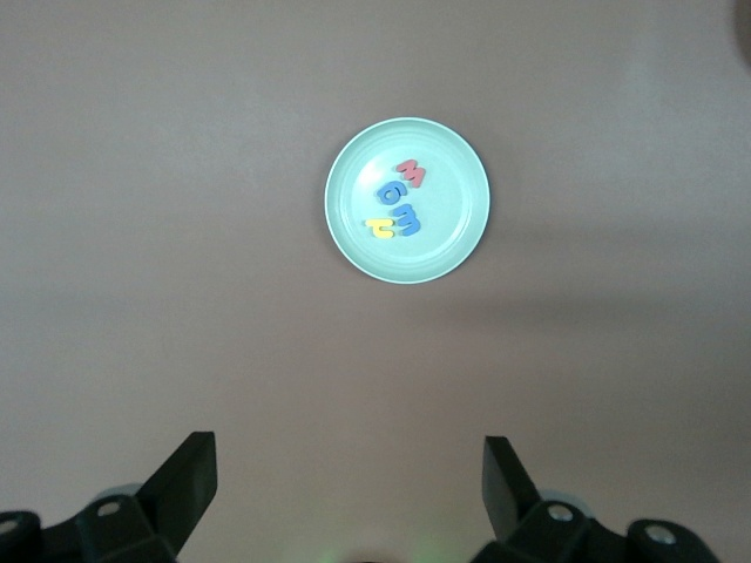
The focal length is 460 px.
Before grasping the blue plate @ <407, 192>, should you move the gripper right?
yep
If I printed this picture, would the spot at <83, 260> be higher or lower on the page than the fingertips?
higher
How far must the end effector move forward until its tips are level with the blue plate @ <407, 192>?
41.8 cm
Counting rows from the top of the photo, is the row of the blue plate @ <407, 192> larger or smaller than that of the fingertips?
smaller
